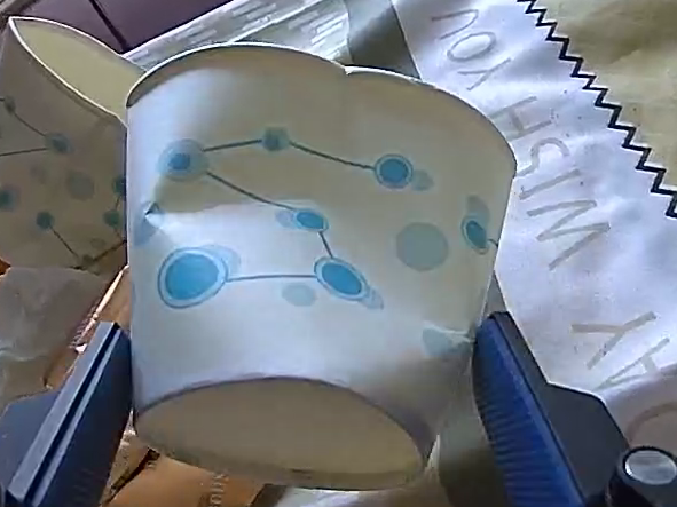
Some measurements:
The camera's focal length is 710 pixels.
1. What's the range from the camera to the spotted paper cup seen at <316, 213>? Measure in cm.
It's roughly 12.1 cm from the lens.
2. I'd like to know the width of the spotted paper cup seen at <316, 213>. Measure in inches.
Just about 2.6 in.
